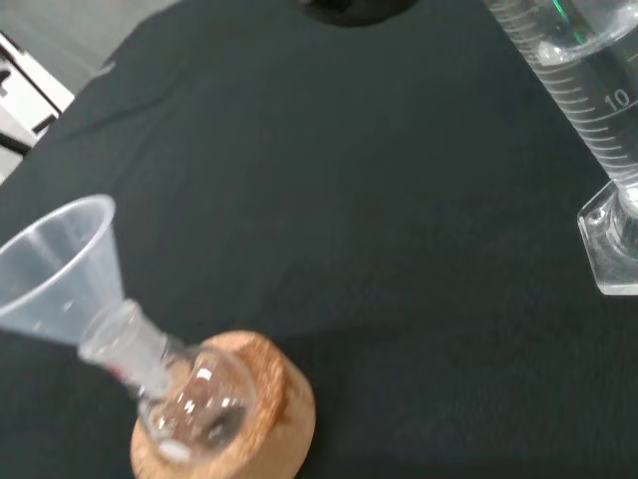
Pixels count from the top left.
* **camera depth of point (432, 125):** 0.385m.
* **depth to point (49, 363):** 0.407m.
* **point (49, 363) → point (432, 125) length:** 0.295m.
* **point (402, 161) distance from lens:** 0.374m.
* **point (457, 383) depth estimate:** 0.251m.
* **more distant: point (131, 405) or point (229, 354):** Point (131, 405).
* **viewer distance to point (394, 368):** 0.271m.
* **point-to-point distance point (457, 383)–point (229, 354):** 0.099m.
